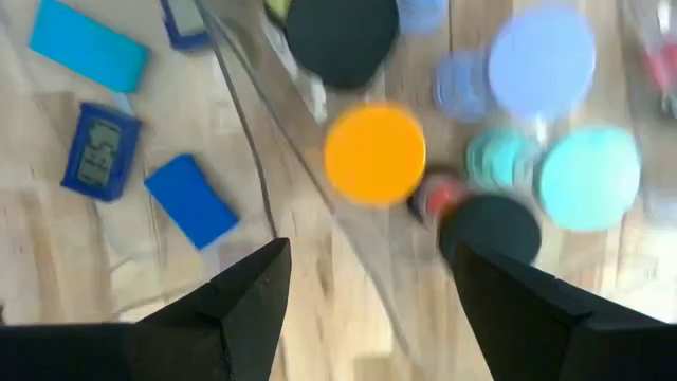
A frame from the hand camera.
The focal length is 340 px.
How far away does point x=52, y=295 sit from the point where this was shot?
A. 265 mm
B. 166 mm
A. 265 mm
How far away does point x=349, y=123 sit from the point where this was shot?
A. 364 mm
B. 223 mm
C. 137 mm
C. 137 mm
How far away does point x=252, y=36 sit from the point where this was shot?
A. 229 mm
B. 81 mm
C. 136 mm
A. 229 mm
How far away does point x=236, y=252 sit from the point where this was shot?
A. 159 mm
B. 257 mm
B. 257 mm
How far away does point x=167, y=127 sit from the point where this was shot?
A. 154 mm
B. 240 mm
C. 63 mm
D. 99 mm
B. 240 mm
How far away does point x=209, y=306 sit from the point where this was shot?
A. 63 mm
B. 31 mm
A. 63 mm
